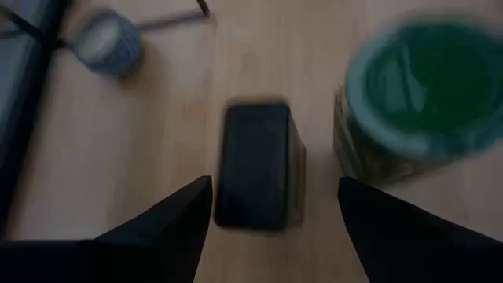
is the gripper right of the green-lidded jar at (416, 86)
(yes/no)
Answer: no
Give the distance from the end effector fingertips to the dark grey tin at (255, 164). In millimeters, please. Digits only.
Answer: 17
